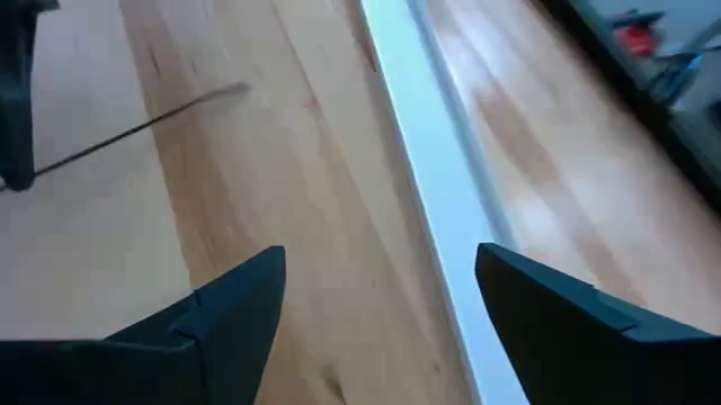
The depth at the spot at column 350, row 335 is 0.17 m.
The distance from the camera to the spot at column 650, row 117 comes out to 0.28 m.
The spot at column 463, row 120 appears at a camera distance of 0.24 m.
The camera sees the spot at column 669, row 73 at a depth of 0.28 m.
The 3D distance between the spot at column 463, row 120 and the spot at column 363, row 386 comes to 0.17 m.
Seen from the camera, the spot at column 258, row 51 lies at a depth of 0.22 m.
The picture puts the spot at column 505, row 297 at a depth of 0.09 m.
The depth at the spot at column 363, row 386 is 0.16 m.
